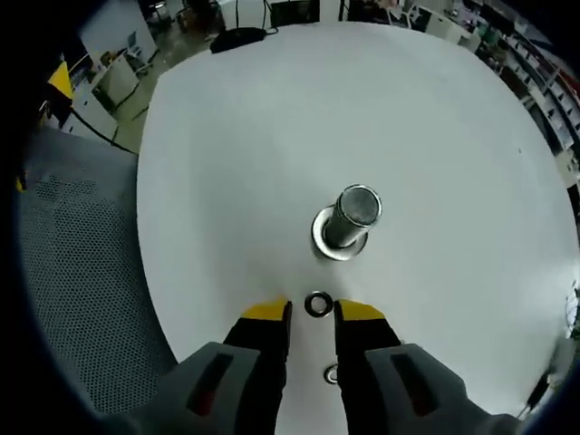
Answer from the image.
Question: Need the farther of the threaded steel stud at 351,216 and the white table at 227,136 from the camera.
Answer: The white table

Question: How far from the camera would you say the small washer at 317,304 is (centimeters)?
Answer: 12.3 centimeters

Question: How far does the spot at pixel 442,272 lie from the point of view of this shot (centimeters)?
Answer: 12.6 centimeters

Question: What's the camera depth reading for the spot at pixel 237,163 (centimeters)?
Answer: 15.6 centimeters

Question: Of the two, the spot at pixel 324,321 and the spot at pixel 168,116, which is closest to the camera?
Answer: The spot at pixel 324,321

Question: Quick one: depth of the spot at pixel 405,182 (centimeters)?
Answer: 14.8 centimeters

